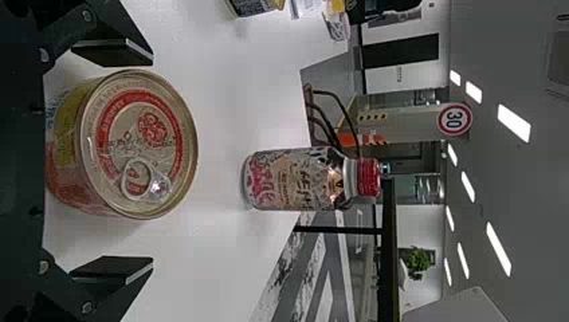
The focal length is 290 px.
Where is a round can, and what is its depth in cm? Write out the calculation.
Pixel: (121, 149)
Edges: (122, 71), (122, 215)
Size in the image = 215 - 71 = 144 px
True size ≈ 6.7 cm
Distance = focal length * true size / size in the image = 290 * 6.7 / 144 = 13.5 cm
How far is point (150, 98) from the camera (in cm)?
15.2
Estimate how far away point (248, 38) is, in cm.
32.8
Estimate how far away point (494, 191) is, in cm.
455.2
